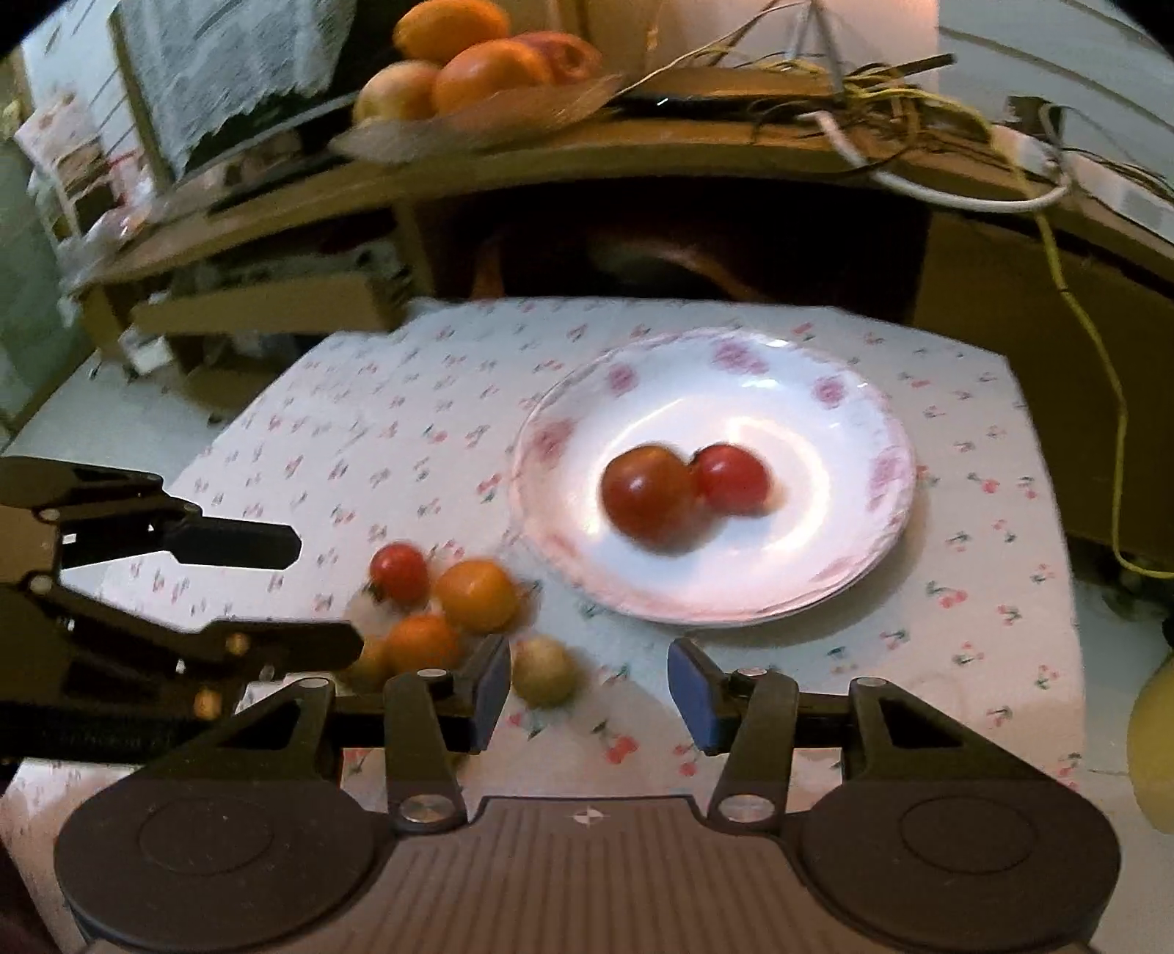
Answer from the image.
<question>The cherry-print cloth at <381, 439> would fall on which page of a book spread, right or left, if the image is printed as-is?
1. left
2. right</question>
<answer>1</answer>
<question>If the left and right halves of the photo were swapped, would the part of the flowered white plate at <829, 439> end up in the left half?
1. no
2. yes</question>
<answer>2</answer>
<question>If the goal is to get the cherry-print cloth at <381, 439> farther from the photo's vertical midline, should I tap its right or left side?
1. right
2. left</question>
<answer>1</answer>
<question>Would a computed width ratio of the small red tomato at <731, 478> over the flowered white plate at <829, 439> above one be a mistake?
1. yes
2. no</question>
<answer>1</answer>
